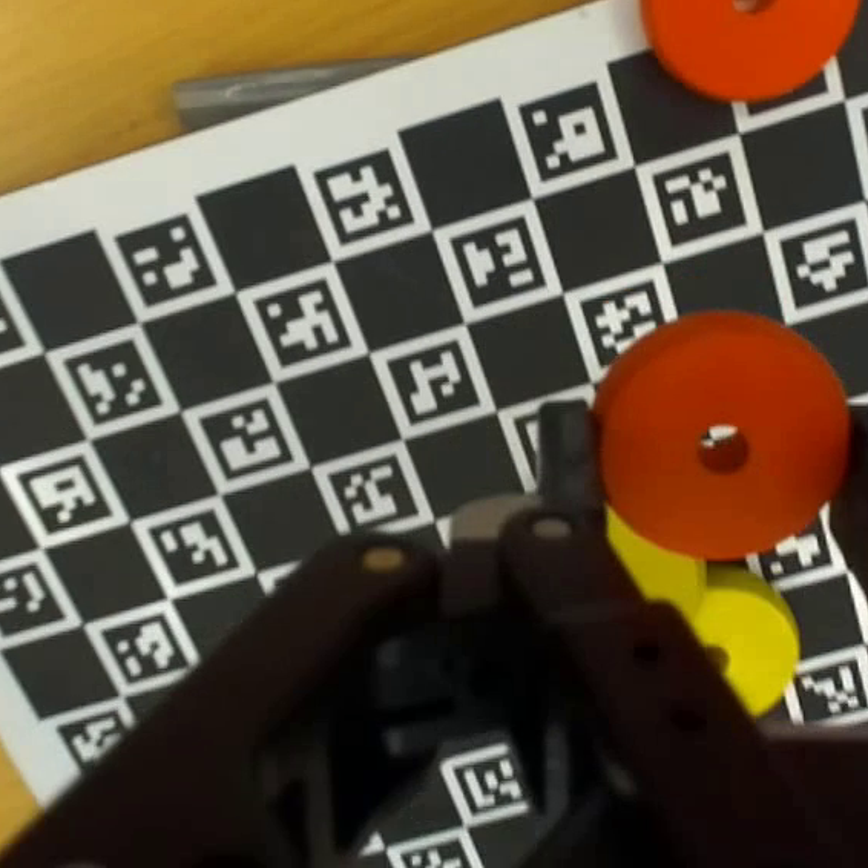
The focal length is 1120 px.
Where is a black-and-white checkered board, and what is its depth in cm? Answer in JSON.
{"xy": [207, 359], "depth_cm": 22.1}
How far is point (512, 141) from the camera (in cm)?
20.8
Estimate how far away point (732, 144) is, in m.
0.209
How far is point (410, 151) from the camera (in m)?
0.208
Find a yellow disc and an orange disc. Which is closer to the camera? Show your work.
Yellow disc: pixel (746, 624), depth ≈ 23.4 cm
Orange disc: pixel (718, 405), depth ≈ 16.0 cm
Depths: 16.0 < 23.4
Answer: orange disc
